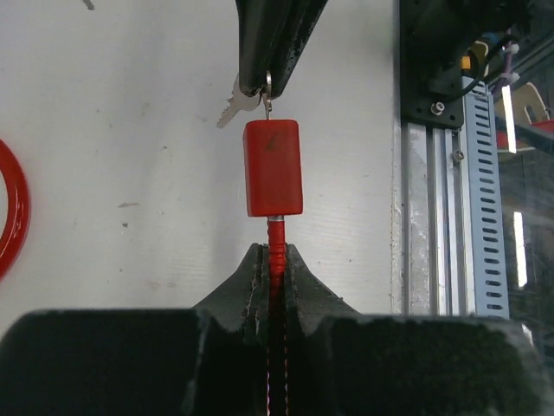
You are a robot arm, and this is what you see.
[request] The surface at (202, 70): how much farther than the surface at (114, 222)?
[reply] 47 mm
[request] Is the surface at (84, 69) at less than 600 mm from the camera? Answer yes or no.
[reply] Yes
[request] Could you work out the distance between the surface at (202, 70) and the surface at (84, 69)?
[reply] 100 mm
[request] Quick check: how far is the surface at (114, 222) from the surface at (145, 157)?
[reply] 59 mm
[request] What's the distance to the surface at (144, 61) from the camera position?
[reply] 302 mm
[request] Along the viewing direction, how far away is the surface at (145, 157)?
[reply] 283 mm
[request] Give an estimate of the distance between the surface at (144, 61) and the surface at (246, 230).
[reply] 177 mm
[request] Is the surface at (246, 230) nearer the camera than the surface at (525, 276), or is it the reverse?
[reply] The surface at (246, 230)
